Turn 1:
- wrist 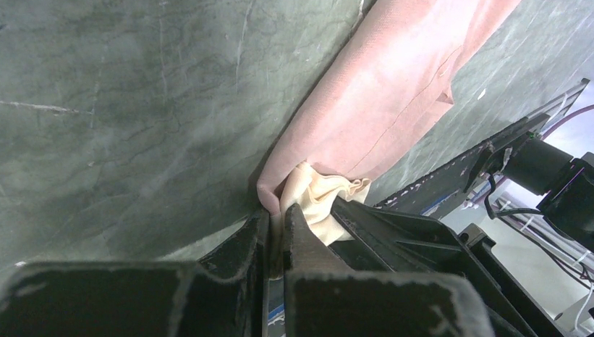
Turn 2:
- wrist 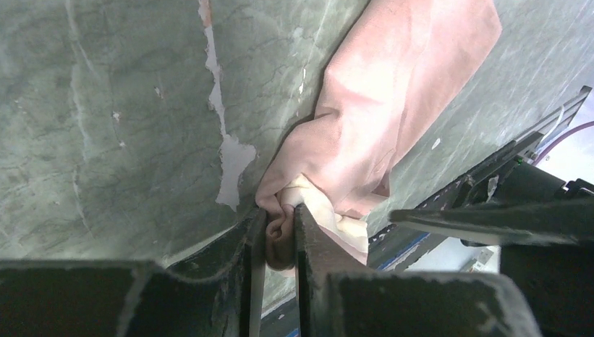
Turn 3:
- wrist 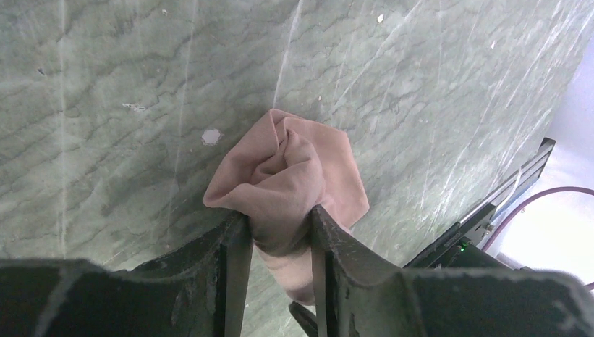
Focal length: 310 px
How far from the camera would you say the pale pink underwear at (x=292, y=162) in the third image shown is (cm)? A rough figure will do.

14

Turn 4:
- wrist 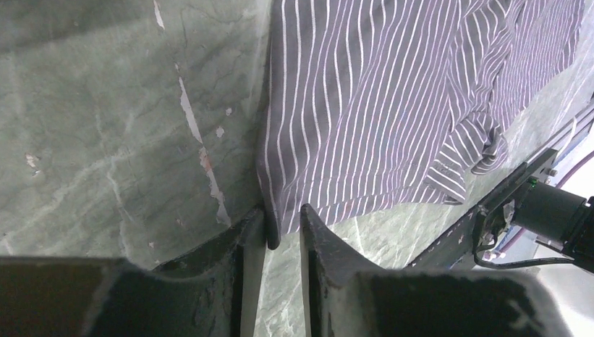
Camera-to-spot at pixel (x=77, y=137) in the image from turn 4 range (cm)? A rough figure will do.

9

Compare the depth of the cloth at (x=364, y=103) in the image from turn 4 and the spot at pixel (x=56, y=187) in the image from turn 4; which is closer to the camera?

spot at pixel (x=56, y=187) in the image from turn 4

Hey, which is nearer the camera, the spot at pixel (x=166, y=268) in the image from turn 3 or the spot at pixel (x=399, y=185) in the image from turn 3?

spot at pixel (x=166, y=268) in the image from turn 3

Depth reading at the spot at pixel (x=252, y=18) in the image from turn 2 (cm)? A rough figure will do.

10

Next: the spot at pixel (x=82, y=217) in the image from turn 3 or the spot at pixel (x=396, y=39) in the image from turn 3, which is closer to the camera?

spot at pixel (x=82, y=217) in the image from turn 3

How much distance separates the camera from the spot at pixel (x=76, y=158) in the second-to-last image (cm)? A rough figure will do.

10

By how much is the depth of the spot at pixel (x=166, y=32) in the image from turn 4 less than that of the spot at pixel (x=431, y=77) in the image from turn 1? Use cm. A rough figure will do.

7

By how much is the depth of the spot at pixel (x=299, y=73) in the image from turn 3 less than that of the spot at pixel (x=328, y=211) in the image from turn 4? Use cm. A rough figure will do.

4

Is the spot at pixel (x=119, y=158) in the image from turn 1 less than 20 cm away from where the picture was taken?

yes

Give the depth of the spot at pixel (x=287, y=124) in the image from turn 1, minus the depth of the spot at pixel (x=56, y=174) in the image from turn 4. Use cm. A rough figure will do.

3

